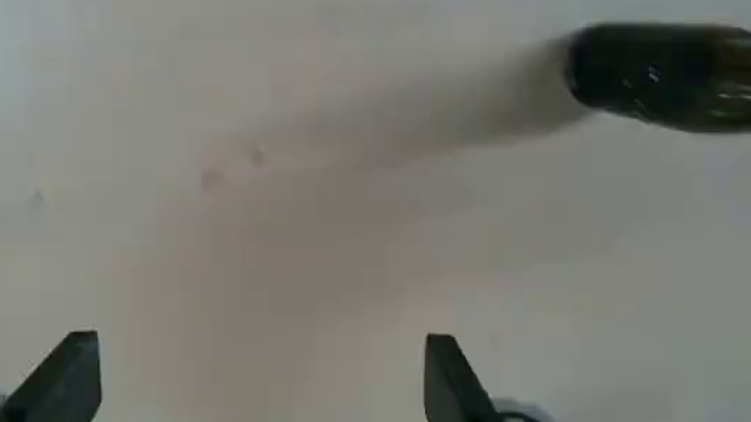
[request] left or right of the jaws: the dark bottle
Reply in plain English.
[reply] Should be right.
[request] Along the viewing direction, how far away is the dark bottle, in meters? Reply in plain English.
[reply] Around 0.429 m.
